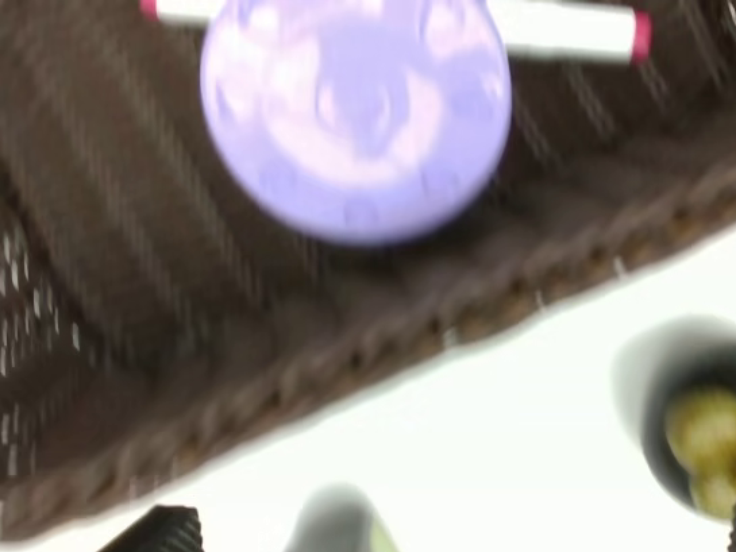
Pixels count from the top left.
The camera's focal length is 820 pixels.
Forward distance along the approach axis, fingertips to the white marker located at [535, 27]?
That'd be 0.165 m.
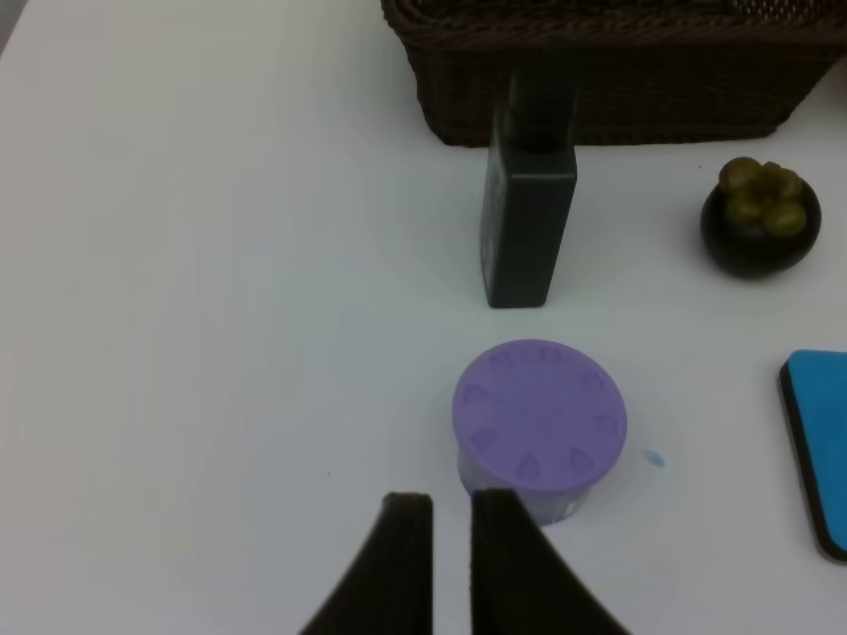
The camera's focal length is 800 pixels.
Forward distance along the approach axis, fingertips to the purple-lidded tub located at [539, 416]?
That'd be 0.204 m.
